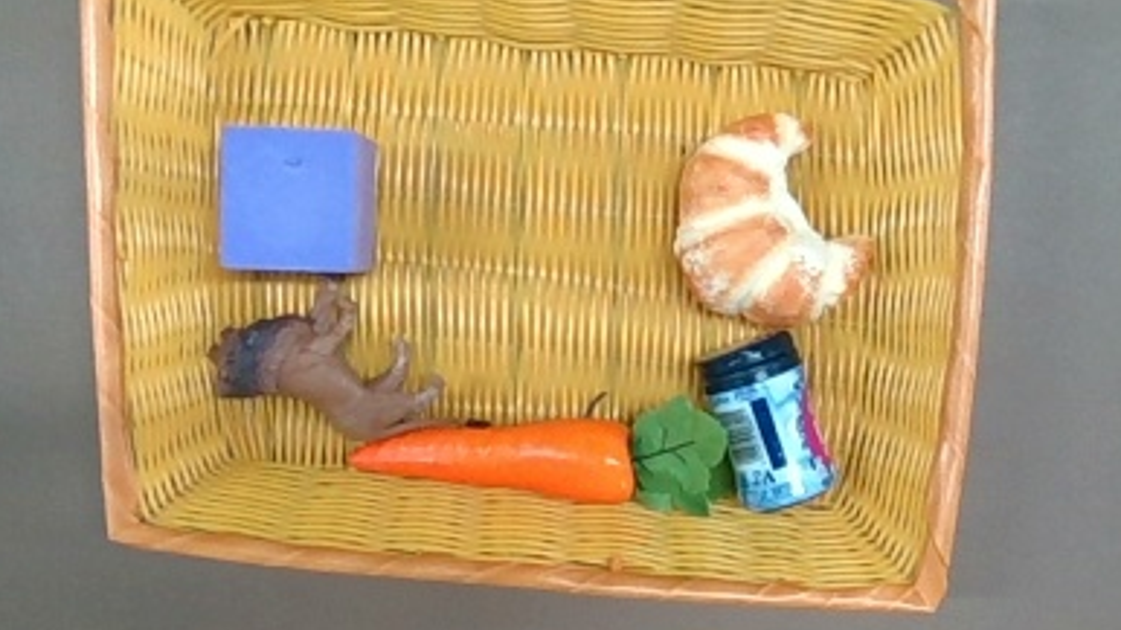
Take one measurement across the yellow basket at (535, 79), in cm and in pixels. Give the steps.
Actual span ~ 39.3 cm
Opposite edges: (92, 229), (979, 288)
Span in pixels = sqrt((979 - 92)**2 + (288 - 229)**2) = 889 px
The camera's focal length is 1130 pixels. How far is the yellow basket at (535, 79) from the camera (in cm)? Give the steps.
Distance from the camera = focal length * actual span / span in pixels = 1130 * 39.3 / 889 = 50.0 cm
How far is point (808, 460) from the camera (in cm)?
52.6
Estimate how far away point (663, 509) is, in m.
0.55
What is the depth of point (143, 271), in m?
0.52
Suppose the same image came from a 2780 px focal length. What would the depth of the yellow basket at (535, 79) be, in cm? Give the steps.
Distance from the camera = focal length * actual span / span in pixels = 2780 * 39.3 / 889 = 122.9 cm
